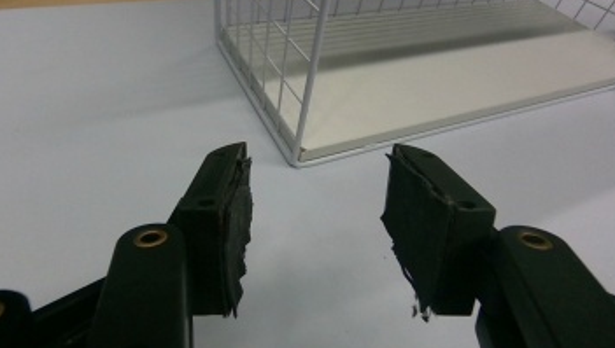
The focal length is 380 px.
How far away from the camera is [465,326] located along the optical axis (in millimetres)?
185

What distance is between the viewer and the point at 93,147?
0.22m

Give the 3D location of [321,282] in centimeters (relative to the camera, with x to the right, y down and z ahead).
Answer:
(0.6, 5.3, 18.8)

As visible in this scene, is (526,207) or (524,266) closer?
(524,266)

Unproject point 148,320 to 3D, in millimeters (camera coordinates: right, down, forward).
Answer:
(-23, 21, 53)

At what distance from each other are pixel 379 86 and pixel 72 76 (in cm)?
22.7

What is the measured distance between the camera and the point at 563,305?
0.06 metres

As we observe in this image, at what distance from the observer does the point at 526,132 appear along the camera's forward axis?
11.75 inches

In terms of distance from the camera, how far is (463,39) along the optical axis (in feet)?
1.19

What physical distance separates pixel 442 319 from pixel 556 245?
129mm

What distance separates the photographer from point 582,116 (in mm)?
325

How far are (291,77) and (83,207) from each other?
16.0cm

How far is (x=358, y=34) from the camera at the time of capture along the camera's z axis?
1.114ft

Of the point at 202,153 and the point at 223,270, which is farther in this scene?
the point at 202,153

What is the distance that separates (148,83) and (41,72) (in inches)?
3.06

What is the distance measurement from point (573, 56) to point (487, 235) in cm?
38.6

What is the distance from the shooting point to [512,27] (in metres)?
0.40

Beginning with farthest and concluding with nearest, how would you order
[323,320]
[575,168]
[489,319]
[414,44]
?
[414,44]
[575,168]
[323,320]
[489,319]

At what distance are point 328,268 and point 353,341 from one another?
36 mm

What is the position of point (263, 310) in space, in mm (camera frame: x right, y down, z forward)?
(-20, 62, 174)

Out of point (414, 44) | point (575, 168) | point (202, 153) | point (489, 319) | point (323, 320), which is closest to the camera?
point (489, 319)

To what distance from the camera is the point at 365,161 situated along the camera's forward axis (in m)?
0.25

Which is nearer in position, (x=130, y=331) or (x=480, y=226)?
(x=130, y=331)
